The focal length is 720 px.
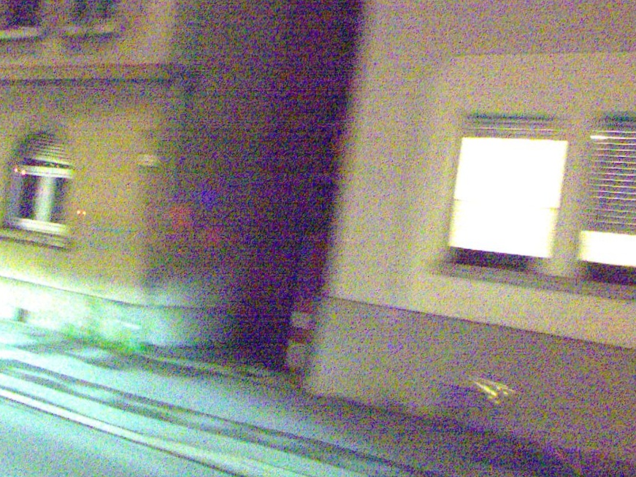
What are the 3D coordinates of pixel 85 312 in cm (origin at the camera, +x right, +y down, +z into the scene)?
(-338, 103, 1027)

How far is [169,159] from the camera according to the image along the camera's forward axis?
33.0 ft

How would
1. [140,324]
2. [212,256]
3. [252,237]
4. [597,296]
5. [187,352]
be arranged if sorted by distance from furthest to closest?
[252,237] > [212,256] > [187,352] > [140,324] > [597,296]

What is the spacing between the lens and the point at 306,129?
13504 mm

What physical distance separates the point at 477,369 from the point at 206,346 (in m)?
5.07

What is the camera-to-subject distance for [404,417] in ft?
25.3

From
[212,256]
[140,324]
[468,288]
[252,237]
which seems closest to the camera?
[468,288]

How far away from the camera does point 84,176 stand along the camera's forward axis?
34.8 ft

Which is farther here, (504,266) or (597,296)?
(504,266)

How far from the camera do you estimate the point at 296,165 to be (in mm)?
13334

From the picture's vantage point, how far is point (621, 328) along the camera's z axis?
7.02 meters

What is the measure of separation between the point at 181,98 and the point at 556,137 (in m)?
5.19

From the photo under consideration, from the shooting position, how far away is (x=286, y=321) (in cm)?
1341

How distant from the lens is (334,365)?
27.1ft

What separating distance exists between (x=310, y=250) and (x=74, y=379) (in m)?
7.49

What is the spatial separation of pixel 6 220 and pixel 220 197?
11.9 ft

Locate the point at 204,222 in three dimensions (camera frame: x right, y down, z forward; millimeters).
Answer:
(-1765, -238, 11026)

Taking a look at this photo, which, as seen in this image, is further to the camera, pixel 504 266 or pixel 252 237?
pixel 252 237

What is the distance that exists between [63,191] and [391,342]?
6.45 metres

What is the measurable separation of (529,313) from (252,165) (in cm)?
592

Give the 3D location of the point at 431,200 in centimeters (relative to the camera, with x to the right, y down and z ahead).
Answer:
(124, -39, 803)

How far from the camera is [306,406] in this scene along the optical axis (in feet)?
25.7

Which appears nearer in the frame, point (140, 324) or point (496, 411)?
point (496, 411)
